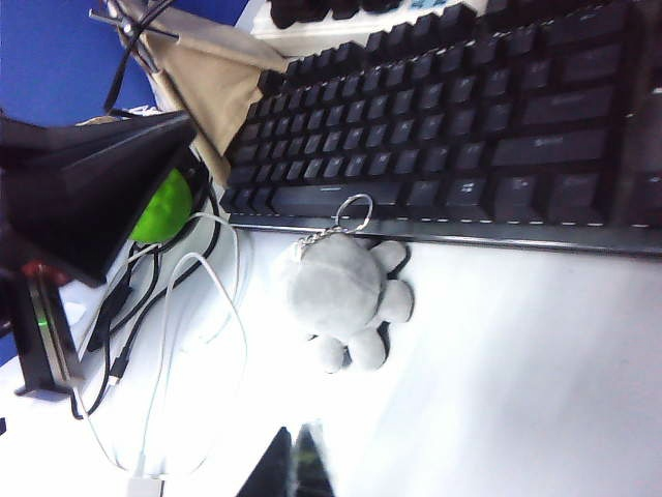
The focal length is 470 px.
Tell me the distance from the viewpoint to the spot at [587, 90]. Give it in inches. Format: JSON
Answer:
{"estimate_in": 7.7}
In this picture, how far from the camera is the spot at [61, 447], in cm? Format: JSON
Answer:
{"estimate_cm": 44.6}
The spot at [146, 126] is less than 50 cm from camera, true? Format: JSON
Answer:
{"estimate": true}
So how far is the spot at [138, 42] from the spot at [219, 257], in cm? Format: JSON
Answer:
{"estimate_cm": 17.3}
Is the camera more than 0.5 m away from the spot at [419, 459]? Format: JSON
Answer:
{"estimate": false}
